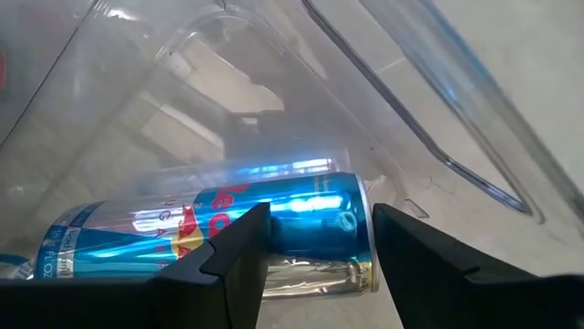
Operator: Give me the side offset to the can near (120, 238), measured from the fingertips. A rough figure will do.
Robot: With respect to the gripper tips, the lateral displacement of the can near (120, 238) is 3 in left.
